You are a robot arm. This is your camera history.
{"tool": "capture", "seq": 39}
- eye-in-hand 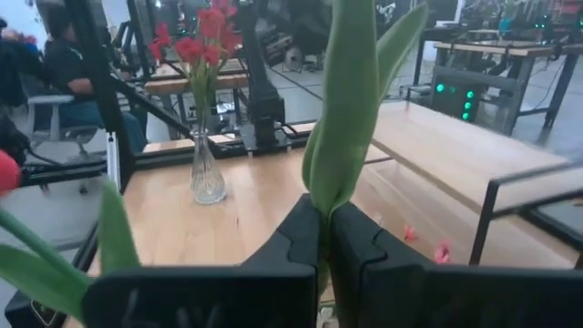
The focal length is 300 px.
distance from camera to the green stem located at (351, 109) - 9.0 cm
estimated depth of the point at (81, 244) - 49.3 cm
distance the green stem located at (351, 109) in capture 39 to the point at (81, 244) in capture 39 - 56.9 cm
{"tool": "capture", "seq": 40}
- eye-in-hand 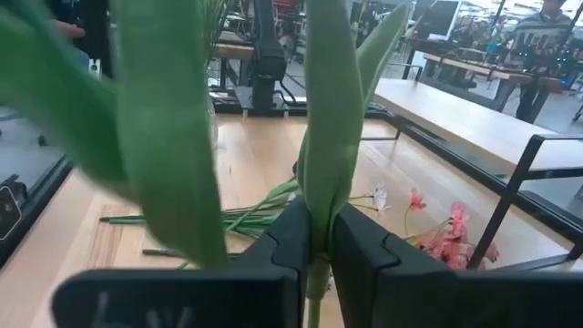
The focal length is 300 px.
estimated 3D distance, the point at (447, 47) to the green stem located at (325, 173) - 441.8 cm
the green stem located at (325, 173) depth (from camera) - 9.3 cm
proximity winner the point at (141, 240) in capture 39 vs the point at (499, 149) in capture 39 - the point at (499, 149) in capture 39
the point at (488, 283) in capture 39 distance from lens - 3.5 cm
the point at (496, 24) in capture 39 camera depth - 338.6 cm
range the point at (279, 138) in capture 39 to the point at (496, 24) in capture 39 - 383.8 cm
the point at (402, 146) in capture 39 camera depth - 45.9 cm
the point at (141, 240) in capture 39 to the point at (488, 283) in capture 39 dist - 55.7 cm
